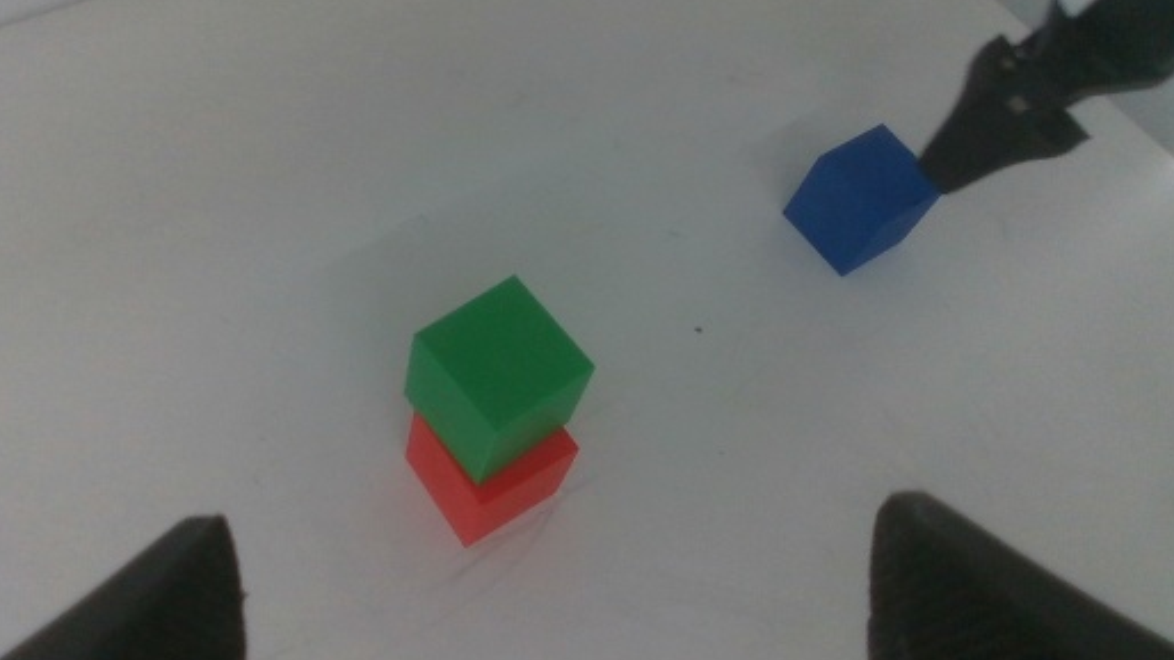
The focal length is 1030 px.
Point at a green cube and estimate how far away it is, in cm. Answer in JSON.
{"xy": [501, 368], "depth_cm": 38.0}
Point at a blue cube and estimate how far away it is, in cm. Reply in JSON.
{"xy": [866, 195], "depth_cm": 53.6}
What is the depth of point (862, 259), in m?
0.568
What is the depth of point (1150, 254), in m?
0.614
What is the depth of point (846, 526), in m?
0.491
